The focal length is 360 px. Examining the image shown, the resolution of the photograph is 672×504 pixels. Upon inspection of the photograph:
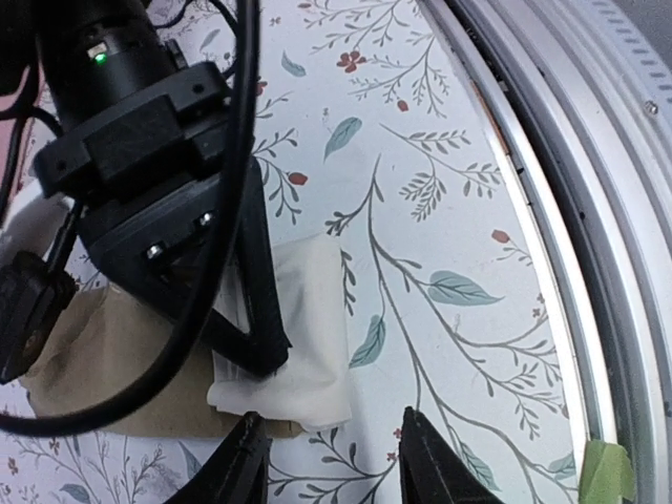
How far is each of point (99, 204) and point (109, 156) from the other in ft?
0.09

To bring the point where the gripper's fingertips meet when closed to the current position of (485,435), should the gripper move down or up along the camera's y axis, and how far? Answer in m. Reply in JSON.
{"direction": "down", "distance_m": 0.028}

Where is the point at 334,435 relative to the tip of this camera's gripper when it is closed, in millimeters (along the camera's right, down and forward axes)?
(0, 30, 48)

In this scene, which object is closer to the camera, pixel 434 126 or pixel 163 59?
pixel 163 59

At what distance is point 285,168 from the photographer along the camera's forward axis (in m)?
0.19

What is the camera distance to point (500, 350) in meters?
0.14

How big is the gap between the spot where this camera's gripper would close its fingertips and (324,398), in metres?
0.05

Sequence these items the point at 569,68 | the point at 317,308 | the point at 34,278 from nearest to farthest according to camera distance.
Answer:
the point at 34,278
the point at 317,308
the point at 569,68

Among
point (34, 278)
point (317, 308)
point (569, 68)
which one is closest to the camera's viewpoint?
point (34, 278)

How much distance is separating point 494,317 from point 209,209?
123 millimetres

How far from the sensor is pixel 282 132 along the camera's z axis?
0.19m

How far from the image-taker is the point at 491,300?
0.14m

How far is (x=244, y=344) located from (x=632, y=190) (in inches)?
8.05

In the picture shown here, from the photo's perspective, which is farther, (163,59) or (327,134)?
(327,134)

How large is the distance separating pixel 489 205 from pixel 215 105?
0.13 m

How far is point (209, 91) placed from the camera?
93mm

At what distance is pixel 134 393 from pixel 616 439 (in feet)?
0.68

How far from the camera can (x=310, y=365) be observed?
0.14 meters

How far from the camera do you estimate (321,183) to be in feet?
0.58

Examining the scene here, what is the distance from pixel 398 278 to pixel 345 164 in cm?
6.4

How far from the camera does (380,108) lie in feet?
0.61

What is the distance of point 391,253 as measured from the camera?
0.527 feet

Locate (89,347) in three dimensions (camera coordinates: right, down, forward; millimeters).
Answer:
(-141, 58, 169)

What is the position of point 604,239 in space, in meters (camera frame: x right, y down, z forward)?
(0.135, -0.003, 0.143)

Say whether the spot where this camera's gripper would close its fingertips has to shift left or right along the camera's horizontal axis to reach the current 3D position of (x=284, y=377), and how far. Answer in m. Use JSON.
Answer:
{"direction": "left", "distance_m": 0.021}

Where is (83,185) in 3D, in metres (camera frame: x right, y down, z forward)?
(-0.073, -0.018, 0.087)
